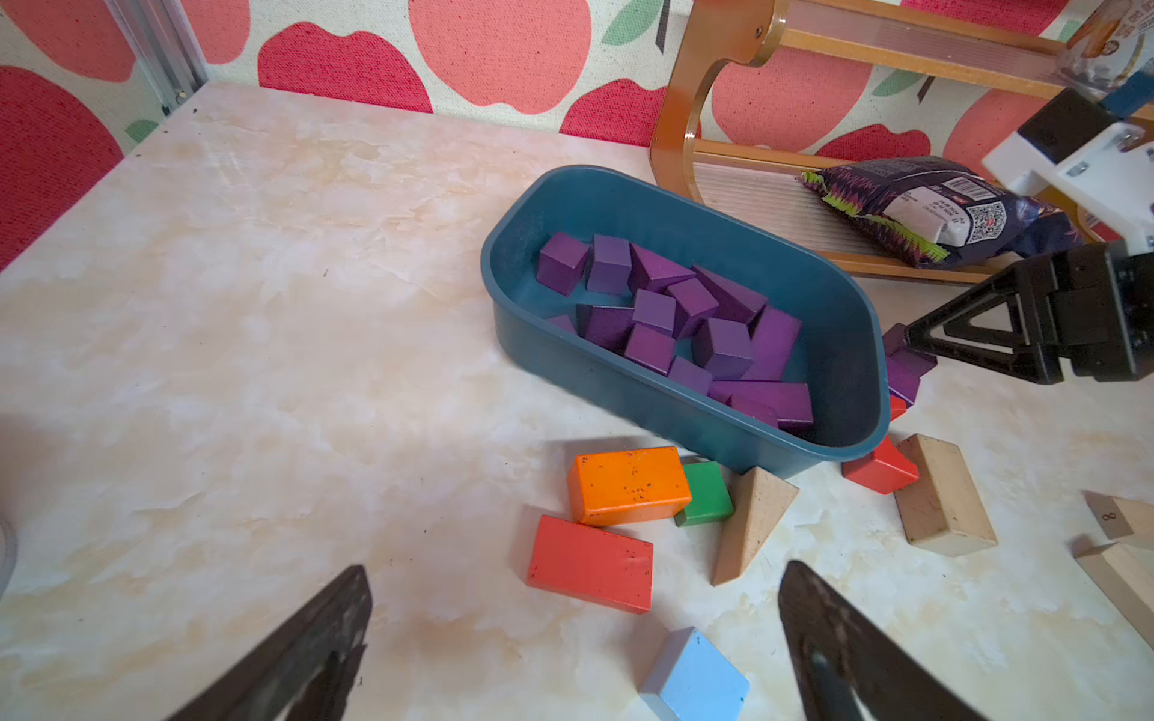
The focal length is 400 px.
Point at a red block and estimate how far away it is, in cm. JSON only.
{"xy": [591, 564], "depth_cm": 19.7}
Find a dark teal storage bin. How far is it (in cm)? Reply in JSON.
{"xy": [583, 201], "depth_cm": 31.4}
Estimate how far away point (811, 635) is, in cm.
8.2
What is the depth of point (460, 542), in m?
0.21
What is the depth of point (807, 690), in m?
0.08
